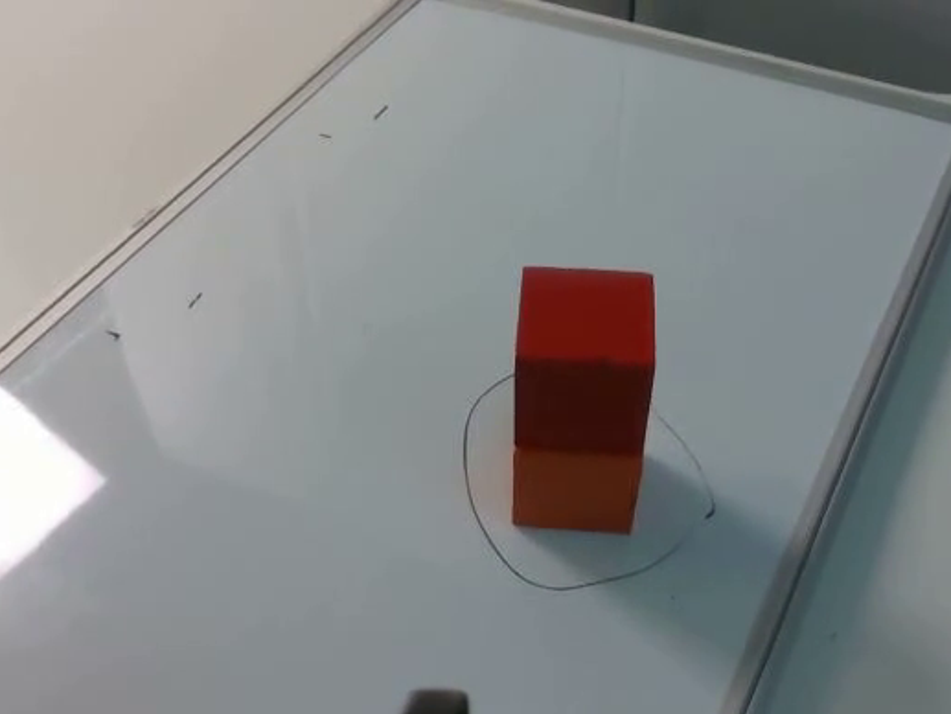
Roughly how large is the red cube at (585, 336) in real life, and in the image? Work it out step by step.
True size ≈ 6.7 cm
Opposite edges: (579, 452), (590, 270)
Size in the image = √((590 - 579)² + (452 - 270)²) = 182 px
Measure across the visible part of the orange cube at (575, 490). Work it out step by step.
True size ≈ 4.8 cm
Opposite edges: (513, 486), (636, 494)
Size in the image = √((636 - 513)² + (494 - 486)²) = 123 px
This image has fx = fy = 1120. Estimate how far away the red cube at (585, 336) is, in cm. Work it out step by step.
Depth = focal length · true size / size in the image = 1120 · 6.7 / 182 = 41.2 cm
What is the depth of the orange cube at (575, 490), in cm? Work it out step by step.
Depth = focal length · true size / size in the image = 1120 · 4.8 / 123 = 43.7 cm
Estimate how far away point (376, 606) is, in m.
0.44
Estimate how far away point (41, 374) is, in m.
0.53
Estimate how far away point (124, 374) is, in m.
0.53
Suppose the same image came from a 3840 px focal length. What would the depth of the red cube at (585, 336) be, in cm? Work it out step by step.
Depth = focal length · true size / size in the image = 3840 · 6.7 / 182 = 141.4 cm
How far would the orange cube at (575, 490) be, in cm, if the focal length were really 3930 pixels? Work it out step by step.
Depth = focal length · true size / size in the image = 3930 · 4.8 / 123 = 153.4 cm
